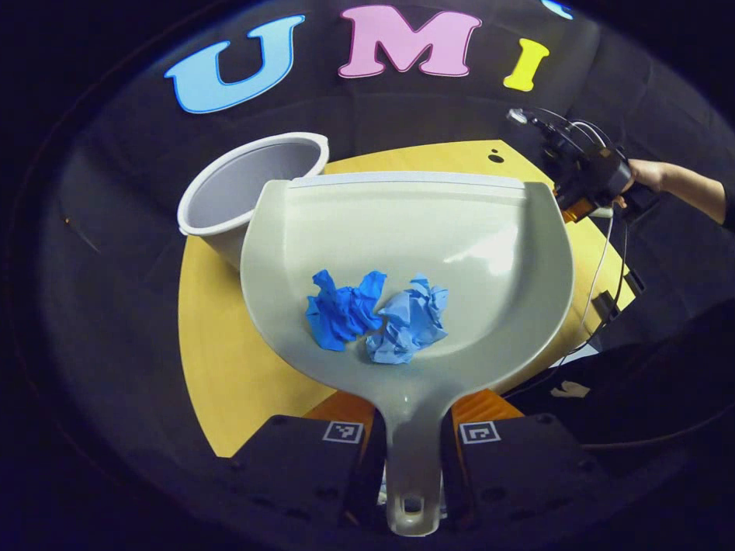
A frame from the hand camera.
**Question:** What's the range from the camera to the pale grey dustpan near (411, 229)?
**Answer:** approximately 144 mm

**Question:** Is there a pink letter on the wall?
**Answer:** Yes, a pink M.

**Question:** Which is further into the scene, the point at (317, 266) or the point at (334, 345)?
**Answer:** the point at (317, 266)

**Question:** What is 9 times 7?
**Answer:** It's 63.

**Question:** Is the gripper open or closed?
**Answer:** The gripper is closed on the handle it's holding.

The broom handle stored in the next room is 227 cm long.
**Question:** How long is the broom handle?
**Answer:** The broom handle is 227 cm long.

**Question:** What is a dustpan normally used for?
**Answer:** It is used to collect dirt and rubbish swept up from a floor.

